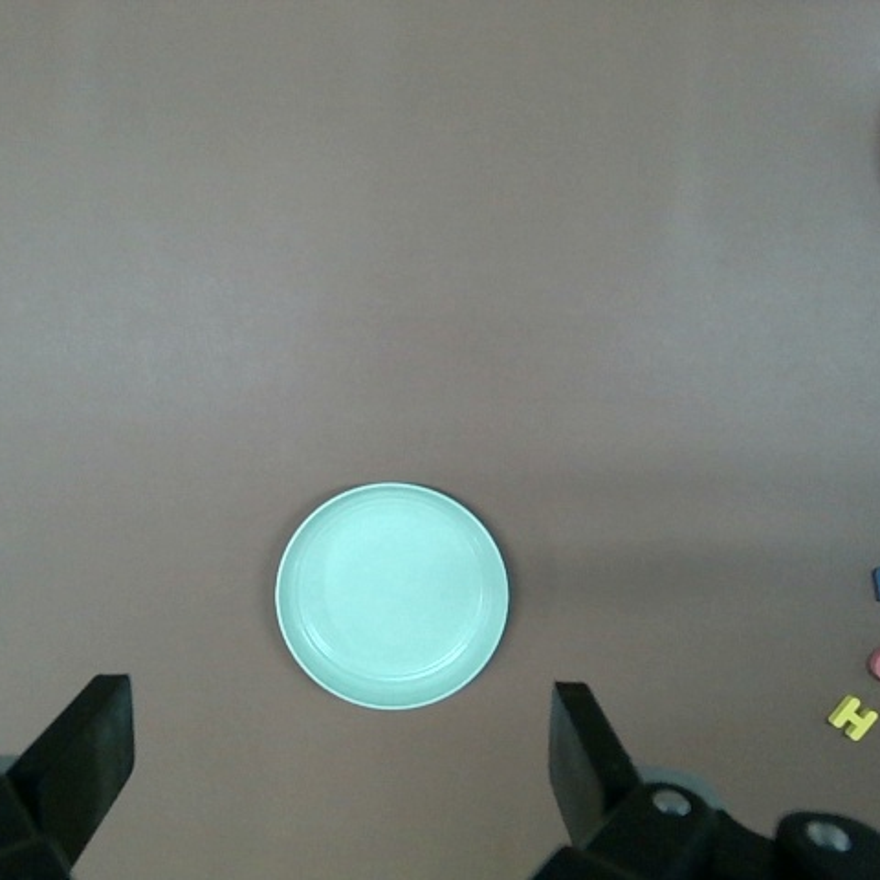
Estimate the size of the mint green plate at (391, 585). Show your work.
Real size ≈ 19.9 cm
Edges: (277, 596), (508, 596)
Size in the image = 508 − 277 = 231 px
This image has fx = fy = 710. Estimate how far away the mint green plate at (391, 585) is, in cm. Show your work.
Depth = focal length × real size / size in the image = 710 × 19.9 / 231 = 61.2 cm
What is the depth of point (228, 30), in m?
0.598
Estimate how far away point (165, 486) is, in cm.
62.8
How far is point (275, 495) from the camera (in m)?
0.628
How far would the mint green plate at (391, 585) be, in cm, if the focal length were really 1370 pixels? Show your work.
Depth = focal length × real size / size in the image = 1370 × 19.9 / 231 = 118.0 cm
